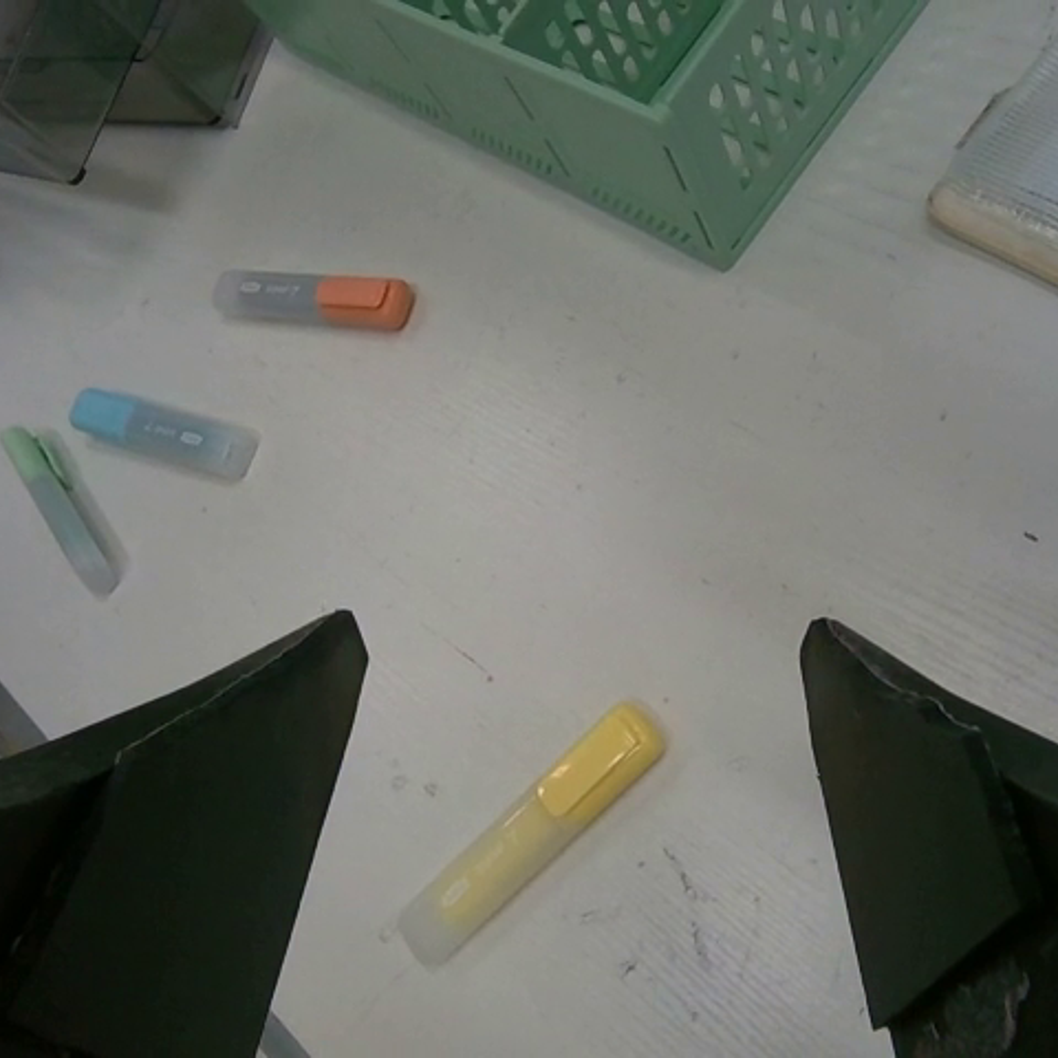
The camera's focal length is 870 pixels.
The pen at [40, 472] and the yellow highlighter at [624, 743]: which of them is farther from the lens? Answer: That's the pen.
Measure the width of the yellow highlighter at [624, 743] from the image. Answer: Something like 2.3 cm.
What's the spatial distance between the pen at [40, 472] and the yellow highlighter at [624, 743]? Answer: They're about 35.0 cm apart.
